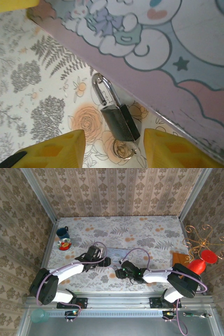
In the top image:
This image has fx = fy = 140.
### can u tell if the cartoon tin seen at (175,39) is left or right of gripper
Right, that's it.

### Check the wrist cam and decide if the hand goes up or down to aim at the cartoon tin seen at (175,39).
Up, as the camera sees it.

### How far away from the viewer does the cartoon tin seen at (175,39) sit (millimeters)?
Its depth is about 59 mm.

